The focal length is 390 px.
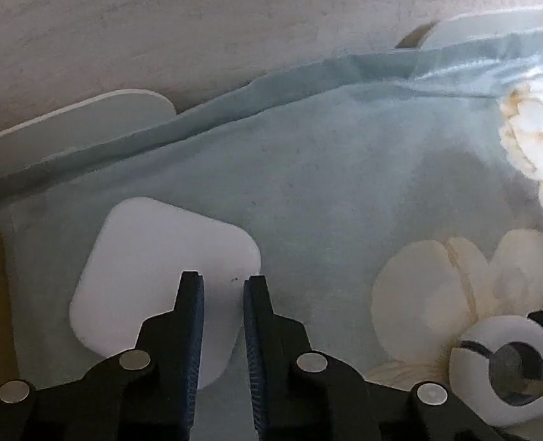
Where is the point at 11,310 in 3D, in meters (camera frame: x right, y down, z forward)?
(-0.134, 0.049, 0.169)

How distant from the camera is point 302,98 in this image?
21.2 centimetres

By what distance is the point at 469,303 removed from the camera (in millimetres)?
181

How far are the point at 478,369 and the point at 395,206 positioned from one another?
9.2 centimetres

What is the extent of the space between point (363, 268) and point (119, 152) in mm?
137

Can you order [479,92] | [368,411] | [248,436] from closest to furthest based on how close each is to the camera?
[368,411]
[248,436]
[479,92]

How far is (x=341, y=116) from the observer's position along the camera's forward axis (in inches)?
8.24

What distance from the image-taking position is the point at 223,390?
0.161 metres

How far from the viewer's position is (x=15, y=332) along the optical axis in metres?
0.165

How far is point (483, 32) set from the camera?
232 millimetres

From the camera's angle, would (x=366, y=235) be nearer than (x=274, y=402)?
No

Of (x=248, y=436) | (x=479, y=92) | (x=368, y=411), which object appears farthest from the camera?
(x=479, y=92)

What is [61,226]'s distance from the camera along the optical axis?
0.186 meters

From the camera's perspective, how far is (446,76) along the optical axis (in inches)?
8.82

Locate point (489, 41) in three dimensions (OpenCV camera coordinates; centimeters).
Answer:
(16.2, -12.5, 23.1)

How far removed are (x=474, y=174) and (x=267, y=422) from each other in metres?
0.191

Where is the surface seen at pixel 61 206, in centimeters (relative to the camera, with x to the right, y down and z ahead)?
(-11.2, -0.7, 18.9)

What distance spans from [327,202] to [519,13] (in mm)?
245

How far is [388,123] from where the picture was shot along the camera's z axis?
0.209 m

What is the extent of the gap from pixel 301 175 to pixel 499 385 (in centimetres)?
15.2

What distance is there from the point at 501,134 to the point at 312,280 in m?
0.152

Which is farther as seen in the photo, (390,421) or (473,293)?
(473,293)

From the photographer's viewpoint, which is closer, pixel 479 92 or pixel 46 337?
pixel 46 337
